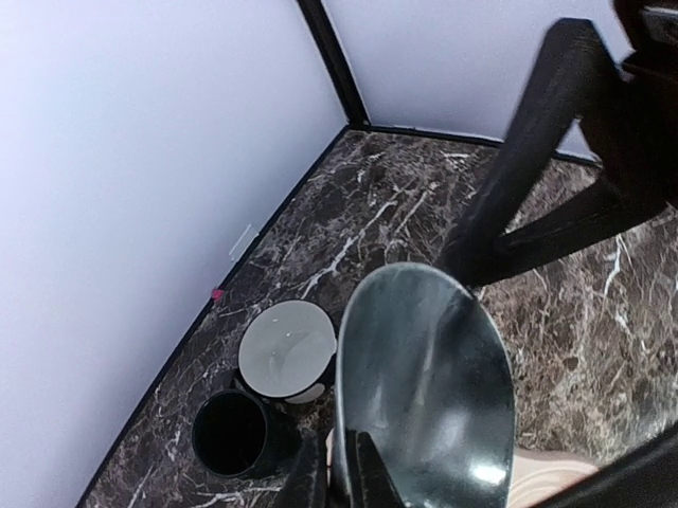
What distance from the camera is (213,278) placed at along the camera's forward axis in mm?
554

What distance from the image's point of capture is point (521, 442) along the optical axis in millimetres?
276

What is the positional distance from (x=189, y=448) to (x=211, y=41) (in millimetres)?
548

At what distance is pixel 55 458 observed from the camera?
372 millimetres

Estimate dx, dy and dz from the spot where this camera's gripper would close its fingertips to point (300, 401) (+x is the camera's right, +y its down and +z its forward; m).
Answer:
(-0.033, 0.091, 0.250)

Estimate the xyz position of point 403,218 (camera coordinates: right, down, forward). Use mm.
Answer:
(99, -50, 489)

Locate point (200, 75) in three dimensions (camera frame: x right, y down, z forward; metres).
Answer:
(-0.180, -0.248, 0.439)

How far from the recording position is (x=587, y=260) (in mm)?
349

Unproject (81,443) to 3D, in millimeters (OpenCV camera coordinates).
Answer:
(-376, 284, 407)

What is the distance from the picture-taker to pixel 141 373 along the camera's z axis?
0.478 metres

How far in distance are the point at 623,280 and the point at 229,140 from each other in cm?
55.5

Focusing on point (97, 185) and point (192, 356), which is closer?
point (97, 185)

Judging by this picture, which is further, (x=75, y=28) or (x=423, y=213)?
(x=423, y=213)

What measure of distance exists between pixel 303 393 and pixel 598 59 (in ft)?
1.096

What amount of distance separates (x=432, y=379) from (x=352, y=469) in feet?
0.140

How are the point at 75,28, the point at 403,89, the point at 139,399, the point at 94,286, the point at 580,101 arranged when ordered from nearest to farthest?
the point at 580,101 < the point at 75,28 < the point at 94,286 < the point at 139,399 < the point at 403,89

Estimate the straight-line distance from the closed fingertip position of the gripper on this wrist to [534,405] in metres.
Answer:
0.292

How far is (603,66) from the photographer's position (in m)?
0.064

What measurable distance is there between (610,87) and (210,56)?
503 mm

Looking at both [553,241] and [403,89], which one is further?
[403,89]

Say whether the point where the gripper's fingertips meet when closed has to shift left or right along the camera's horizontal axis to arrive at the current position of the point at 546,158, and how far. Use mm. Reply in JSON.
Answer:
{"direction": "right", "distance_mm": 51}

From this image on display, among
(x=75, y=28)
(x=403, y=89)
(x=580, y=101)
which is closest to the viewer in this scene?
(x=580, y=101)

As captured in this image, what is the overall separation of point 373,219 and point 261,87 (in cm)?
27.4

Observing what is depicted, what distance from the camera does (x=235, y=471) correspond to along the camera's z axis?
1.020 feet

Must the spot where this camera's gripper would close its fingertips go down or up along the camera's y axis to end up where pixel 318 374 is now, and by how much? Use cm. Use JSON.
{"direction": "down", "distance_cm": 6.0}

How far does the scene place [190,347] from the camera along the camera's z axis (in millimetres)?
491

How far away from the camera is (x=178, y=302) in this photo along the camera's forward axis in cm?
51.0
